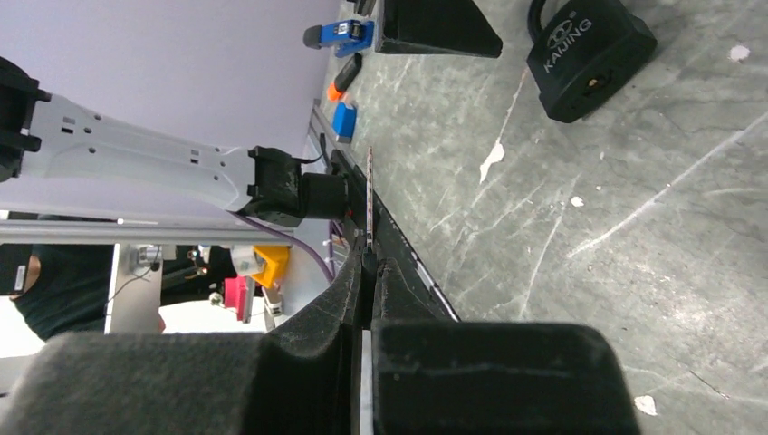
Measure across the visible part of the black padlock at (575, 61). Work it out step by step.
Physical size ≈ 6.3 cm
Opposite edges: (526, 61), (648, 61)
Apparent size = 648 - 526 = 122 px
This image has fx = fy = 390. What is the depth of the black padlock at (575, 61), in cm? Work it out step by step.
Depth = focal length * physical size / apparent size = 390 * 6.3 / 122 = 20.1 cm
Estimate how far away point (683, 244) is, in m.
0.17
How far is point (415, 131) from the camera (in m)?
0.40
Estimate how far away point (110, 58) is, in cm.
60.7
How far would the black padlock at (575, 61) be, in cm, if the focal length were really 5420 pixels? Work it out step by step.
Depth = focal length * physical size / apparent size = 5420 * 6.3 / 122 = 279.9 cm
